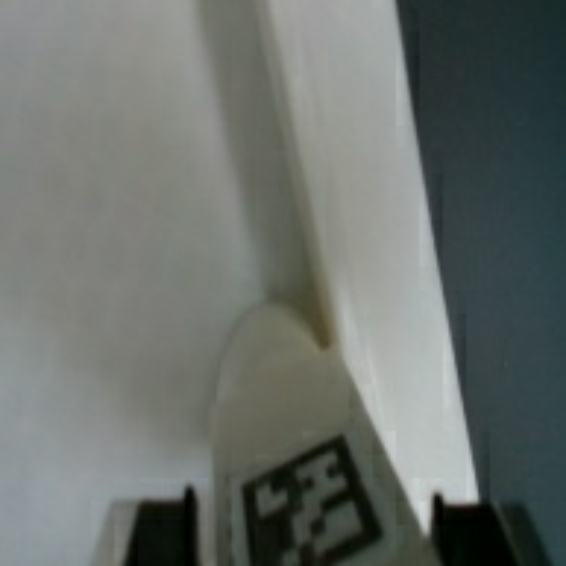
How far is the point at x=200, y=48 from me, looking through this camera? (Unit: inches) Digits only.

4.8

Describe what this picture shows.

A pale object with a rounded tip and a black-and-white square marker rests against a raised white edge, with a pale surface to the left, a dark area to the right and black gripper parts at the bottom.

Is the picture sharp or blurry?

It is rather blurry, with little fine detail visible.

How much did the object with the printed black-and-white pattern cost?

The photo can't tell us what it cost.

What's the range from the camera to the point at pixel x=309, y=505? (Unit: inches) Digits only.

2.7

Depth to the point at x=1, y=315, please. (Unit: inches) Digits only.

4.8

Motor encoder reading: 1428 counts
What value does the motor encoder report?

1428 counts

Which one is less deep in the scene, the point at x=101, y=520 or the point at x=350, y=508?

point at x=350, y=508

